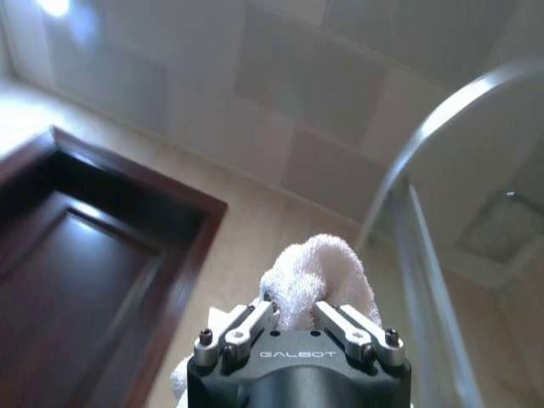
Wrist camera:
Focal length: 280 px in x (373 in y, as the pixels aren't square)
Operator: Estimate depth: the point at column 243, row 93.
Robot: Estimated at 122.2 cm.
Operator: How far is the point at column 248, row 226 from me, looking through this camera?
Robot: Maybe 120.9 cm.
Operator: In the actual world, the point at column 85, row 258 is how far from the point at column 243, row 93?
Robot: About 79.9 cm, straight-line.
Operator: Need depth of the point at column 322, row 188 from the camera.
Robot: About 136.0 cm from the camera.
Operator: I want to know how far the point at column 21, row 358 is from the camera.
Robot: 79.3 cm or so.
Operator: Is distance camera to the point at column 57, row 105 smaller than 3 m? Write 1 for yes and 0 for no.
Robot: 1
